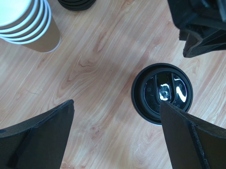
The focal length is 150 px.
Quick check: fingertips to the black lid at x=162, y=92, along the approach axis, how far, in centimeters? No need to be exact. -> That'd be 5 cm.
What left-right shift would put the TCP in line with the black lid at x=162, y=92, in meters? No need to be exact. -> From here, 0.06 m to the right.
